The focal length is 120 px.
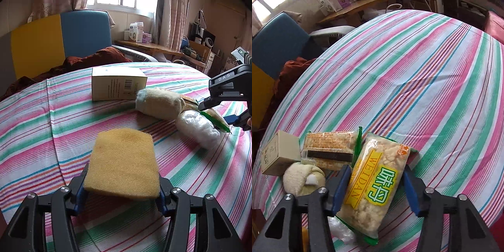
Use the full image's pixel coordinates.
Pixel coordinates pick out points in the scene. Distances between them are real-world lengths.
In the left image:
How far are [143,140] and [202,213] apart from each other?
0.08 meters

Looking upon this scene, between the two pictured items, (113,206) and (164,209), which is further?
(113,206)

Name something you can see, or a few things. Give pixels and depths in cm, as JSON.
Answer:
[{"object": "cream box", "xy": [119, 85], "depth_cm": 19.8}, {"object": "striped tablecloth", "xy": [30, 124], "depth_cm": 15.2}, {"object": "rolled cream sock", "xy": [159, 103], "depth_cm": 16.3}, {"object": "yellow sponge", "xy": [123, 165], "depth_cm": 8.4}]

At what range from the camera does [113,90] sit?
204 millimetres

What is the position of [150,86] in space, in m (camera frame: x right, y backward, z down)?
(0.060, -0.276, -0.096)

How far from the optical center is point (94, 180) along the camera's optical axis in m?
0.07

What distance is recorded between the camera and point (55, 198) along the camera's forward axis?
5.7 cm

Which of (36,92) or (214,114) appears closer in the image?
(214,114)

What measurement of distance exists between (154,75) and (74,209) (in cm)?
37.1

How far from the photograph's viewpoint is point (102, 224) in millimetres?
76

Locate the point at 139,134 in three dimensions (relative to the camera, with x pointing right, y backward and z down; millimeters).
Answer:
(13, -114, 8)

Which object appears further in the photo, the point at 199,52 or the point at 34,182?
the point at 199,52

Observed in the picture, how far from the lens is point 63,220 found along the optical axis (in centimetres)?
4.1

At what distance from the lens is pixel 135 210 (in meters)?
0.09

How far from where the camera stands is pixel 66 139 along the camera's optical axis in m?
0.14

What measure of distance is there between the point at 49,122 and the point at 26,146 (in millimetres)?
55

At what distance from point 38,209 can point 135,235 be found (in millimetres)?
82

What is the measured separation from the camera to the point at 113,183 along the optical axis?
2.89 inches
